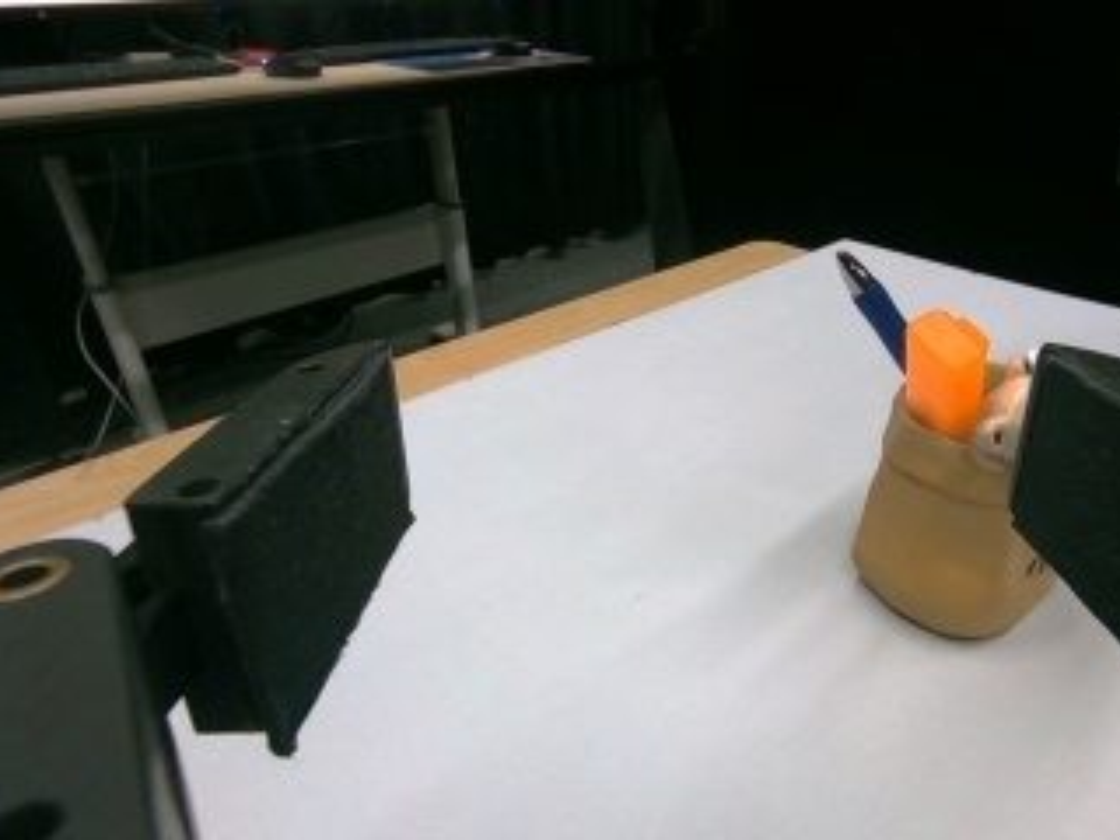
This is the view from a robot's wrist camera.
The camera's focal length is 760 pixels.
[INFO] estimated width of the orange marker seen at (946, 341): 22 millimetres.
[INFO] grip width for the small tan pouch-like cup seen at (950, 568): 70 millimetres.
